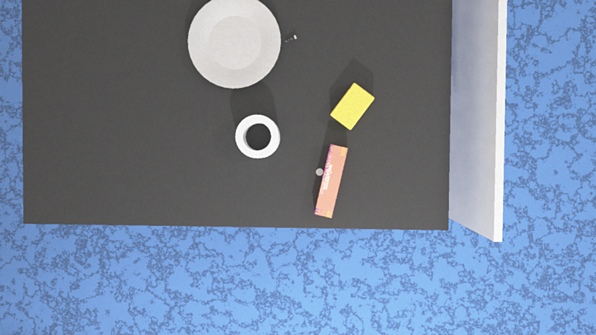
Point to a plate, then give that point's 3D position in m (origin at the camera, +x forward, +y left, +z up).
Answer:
[234, 42], at (1.374, 0.173, 0.341)

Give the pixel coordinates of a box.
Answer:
(330,181)

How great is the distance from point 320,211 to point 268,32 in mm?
501

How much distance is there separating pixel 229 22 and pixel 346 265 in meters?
1.095

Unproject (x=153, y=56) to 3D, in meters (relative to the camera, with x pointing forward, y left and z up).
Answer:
(1.391, 0.397, 0.307)

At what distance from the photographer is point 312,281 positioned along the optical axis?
6.688 feet

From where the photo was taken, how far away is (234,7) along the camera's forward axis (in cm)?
136.5

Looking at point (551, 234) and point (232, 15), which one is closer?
point (232, 15)

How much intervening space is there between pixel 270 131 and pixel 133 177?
41.0 centimetres

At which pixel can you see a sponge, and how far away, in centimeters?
[352, 106], 133.3 centimeters

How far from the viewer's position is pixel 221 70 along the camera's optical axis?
54.12 inches

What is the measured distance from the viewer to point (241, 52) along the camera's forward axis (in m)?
1.374

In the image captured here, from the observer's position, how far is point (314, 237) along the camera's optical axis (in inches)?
80.03

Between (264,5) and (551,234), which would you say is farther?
(551,234)

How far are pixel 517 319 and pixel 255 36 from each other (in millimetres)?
1514

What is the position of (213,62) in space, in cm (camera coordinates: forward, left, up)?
(137.7, 22.9, 28.8)

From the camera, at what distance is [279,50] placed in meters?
1.354

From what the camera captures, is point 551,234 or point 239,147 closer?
point 239,147

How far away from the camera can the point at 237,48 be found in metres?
1.374

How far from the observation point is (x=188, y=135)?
139.2 cm
